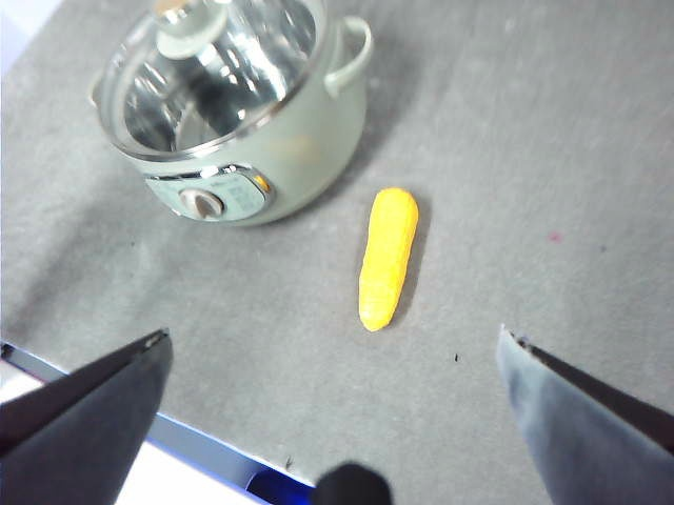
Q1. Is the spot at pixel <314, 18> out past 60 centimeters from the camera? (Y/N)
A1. N.

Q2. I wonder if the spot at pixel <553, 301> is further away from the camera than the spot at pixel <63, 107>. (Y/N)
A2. N.

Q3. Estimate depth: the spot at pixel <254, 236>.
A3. 50.0 centimeters.

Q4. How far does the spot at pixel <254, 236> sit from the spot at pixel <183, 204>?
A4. 8.7 centimeters.

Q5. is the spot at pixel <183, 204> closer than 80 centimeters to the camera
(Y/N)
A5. Y.

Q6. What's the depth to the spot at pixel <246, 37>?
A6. 48.8 centimeters.

